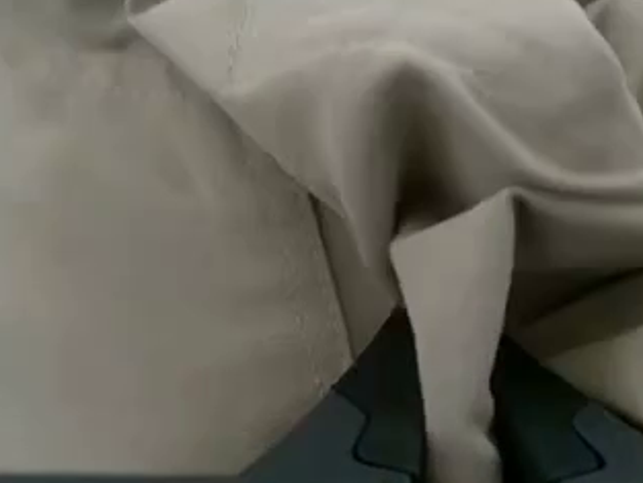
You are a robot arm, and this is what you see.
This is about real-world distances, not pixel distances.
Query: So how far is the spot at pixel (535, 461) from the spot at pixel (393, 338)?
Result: Around 3.2 cm, point to point.
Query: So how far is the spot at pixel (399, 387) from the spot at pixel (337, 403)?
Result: Around 0.8 cm, point to point.
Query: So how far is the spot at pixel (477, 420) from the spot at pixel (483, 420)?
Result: Around 0.3 cm, point to point.
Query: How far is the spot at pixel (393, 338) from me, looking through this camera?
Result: It's about 8.9 cm away.
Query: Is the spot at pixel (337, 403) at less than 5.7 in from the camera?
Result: yes
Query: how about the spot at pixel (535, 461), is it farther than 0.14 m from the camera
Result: no
